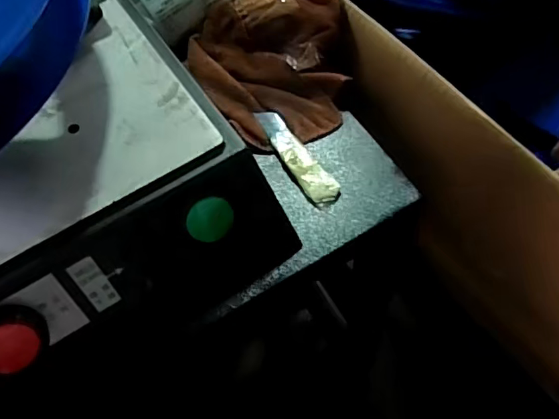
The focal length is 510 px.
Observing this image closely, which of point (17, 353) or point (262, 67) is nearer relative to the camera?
point (17, 353)

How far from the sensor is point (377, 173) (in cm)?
42.3

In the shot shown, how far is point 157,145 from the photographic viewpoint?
0.342 meters

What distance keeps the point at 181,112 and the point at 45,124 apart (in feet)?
0.310

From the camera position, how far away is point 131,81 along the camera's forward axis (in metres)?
0.374

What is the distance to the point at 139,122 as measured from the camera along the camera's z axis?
355mm

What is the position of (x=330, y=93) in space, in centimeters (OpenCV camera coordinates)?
(4.6, -10.4, 45.8)

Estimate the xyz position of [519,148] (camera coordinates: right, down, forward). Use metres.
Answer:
(0.176, -0.045, 0.369)

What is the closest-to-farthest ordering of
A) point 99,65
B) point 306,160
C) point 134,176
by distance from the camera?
point 134,176 → point 99,65 → point 306,160

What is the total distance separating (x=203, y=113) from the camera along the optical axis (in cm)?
35.6

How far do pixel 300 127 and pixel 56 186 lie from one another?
203 mm

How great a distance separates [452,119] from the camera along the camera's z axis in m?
0.403

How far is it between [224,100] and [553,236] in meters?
0.289

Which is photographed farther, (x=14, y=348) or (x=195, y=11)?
(x=195, y=11)

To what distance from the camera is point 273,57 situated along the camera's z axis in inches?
18.35

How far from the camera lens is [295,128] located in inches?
17.67

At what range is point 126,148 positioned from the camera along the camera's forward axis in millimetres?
344

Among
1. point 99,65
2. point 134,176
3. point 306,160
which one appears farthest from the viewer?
point 306,160

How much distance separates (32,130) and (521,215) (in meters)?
0.362

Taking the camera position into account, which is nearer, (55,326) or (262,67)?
(55,326)

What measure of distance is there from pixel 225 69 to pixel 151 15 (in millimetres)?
78

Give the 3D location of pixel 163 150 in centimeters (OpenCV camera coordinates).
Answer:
(-7.5, -3.8, 34.0)

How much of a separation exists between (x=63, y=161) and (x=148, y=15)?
0.177 metres
